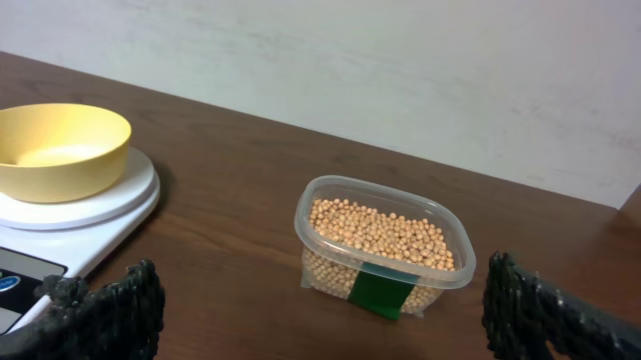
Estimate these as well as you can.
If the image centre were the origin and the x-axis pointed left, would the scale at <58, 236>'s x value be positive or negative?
Positive.
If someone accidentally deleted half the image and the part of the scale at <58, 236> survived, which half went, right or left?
Right.
